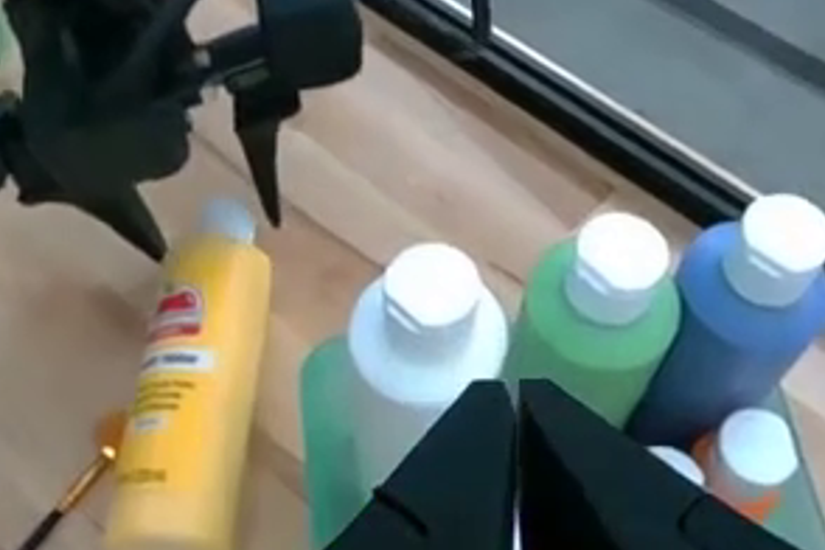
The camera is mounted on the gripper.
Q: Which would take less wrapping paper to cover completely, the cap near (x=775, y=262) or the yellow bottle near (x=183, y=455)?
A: The cap
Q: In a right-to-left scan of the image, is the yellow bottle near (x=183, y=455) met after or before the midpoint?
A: After
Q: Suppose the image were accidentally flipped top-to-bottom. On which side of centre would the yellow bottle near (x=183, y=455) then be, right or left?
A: Left
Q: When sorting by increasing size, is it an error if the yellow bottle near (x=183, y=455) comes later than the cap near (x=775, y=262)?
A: No
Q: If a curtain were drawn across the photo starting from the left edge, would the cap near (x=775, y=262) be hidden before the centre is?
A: No
